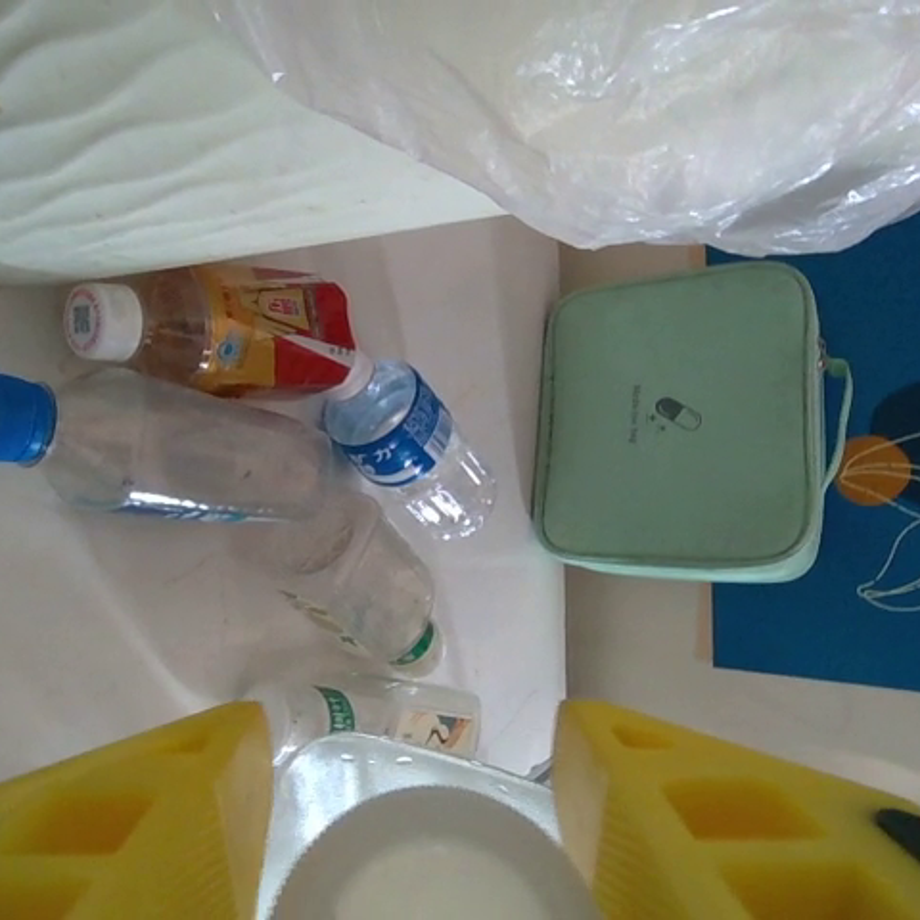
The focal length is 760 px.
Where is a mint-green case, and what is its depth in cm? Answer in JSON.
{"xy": [679, 432], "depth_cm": 62.0}
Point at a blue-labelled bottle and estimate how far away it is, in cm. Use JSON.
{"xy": [386, 420], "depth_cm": 41.5}
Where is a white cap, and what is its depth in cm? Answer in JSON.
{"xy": [104, 317], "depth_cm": 28.4}
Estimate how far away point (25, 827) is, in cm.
6.5
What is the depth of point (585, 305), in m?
0.69
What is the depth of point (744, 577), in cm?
58.4
